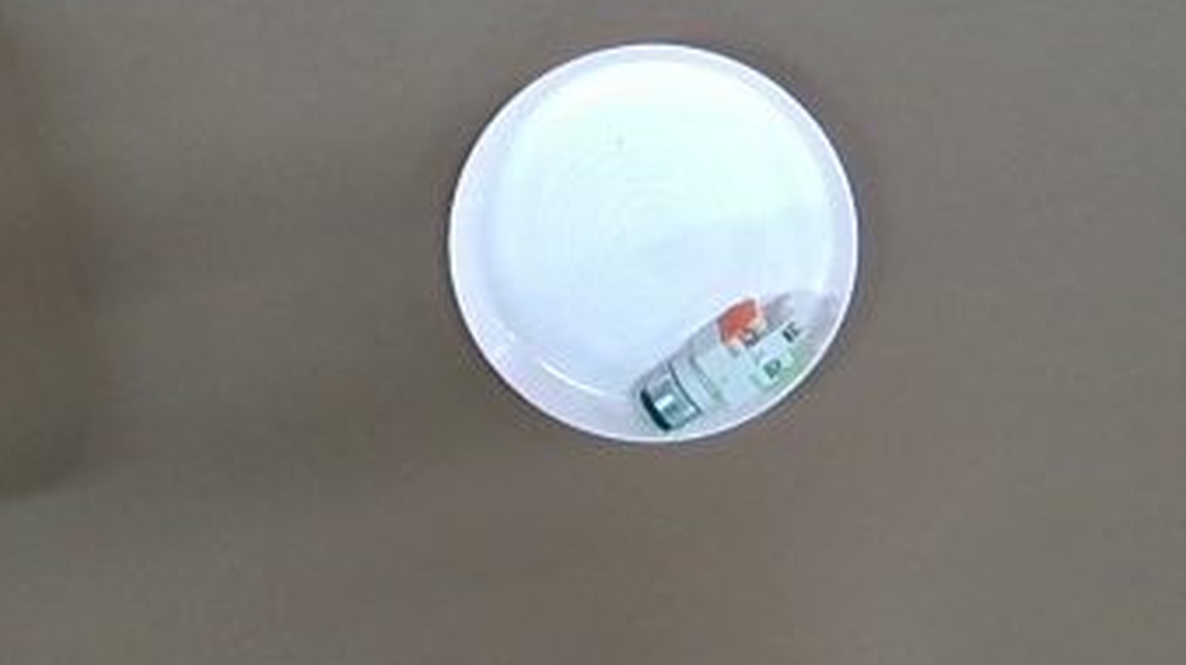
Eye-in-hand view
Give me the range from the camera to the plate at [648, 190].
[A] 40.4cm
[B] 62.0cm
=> [B]
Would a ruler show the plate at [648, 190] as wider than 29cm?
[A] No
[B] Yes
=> [A]
